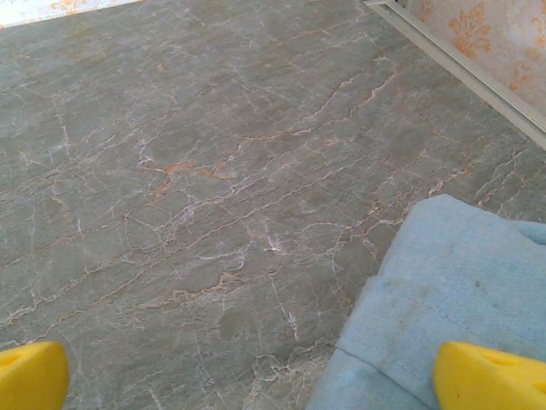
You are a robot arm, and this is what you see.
Compared with the jaws, is the blue cloth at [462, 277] on the left or the right?
right
Distance the end effector must still advance to draw even with the blue cloth? Measure in inches. Leave out the unit.
0.9
What is the vertical displacement of the blue cloth from the gripper axis in the tool frame? Measure in inches. Leave out the unit. Count up as positive.
+0.4
